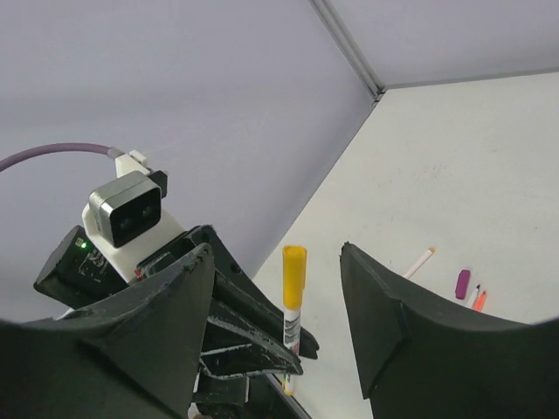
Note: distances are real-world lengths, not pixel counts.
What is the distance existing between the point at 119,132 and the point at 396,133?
578 millimetres

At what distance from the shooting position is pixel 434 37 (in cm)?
69.1

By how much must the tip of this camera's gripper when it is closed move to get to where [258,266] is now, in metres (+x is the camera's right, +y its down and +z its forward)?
(-0.055, 0.123, 0.724)

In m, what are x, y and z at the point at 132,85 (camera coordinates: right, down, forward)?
(-0.281, -0.240, 0.637)

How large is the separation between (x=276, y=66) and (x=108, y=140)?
1.321 ft

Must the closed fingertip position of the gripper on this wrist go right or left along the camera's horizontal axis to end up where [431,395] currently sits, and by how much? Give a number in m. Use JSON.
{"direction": "right", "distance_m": 0.031}

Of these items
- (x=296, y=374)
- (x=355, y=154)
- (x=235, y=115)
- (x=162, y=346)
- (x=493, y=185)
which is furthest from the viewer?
(x=355, y=154)

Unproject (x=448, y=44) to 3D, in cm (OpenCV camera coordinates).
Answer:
(34.0, -33.9, 68.3)

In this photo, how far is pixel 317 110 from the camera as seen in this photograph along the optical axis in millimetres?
873

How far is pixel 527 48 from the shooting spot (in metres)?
0.591

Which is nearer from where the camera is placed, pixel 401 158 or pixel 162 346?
pixel 162 346

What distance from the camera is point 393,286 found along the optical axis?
9.5 cm

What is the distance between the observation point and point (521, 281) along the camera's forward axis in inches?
16.92

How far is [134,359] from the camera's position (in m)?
0.068

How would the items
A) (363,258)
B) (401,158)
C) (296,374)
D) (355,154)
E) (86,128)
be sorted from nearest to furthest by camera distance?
(363,258) → (296,374) → (86,128) → (401,158) → (355,154)

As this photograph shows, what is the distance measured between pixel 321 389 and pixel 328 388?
13 mm

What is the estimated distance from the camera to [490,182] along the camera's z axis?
53.8cm

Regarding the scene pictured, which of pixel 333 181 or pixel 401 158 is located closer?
pixel 401 158

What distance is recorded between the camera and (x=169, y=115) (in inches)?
26.96

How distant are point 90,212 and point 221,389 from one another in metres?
0.356

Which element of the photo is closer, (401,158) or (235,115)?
(401,158)

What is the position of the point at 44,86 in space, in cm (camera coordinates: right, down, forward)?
(-40.0, -21.1, 56.8)

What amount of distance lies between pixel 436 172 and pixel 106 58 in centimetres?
63.3

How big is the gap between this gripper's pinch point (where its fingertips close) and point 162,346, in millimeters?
74

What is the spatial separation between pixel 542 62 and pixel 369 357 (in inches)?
28.46

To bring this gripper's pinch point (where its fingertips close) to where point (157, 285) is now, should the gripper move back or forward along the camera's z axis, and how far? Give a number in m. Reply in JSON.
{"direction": "back", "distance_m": 0.053}

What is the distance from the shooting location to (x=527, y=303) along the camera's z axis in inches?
16.22
